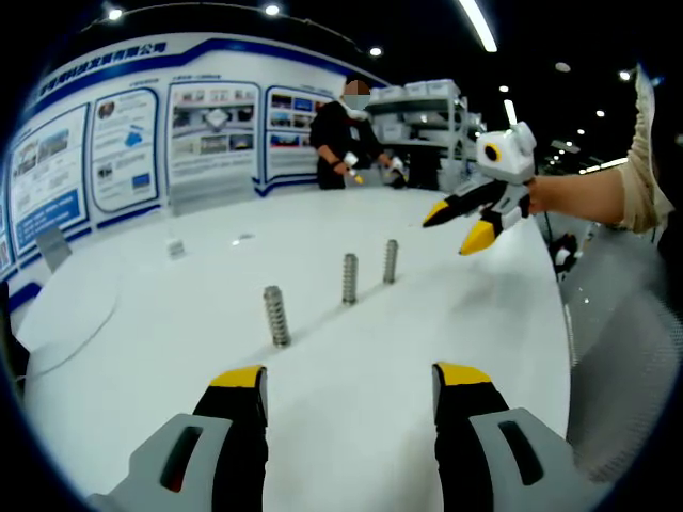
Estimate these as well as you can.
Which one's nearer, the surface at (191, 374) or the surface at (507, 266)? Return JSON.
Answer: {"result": "surface at (191, 374)"}
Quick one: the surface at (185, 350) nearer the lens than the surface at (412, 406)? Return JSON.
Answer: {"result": false}
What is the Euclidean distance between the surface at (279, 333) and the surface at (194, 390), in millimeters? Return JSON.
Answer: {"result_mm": 92}
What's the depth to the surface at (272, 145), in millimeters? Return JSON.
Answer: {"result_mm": 2040}
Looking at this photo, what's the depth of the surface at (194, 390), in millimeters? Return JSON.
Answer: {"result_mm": 129}
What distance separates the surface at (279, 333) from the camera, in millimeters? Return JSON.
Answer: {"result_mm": 182}
